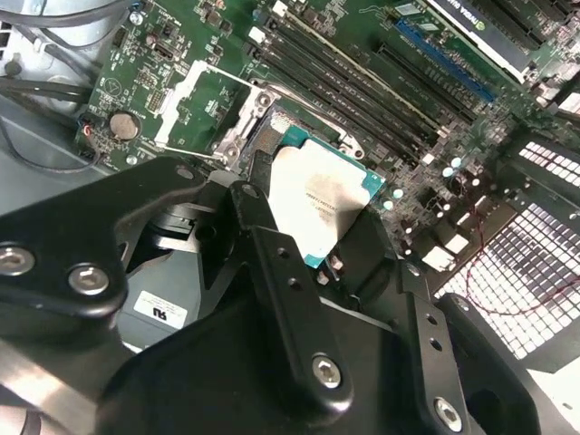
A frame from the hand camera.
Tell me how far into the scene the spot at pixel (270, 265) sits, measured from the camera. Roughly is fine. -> 8 centimetres
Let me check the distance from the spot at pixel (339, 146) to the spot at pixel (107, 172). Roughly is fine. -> 19 centimetres
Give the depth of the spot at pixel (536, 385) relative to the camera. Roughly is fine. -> 9 centimetres
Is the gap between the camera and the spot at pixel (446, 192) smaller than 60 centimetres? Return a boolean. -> true
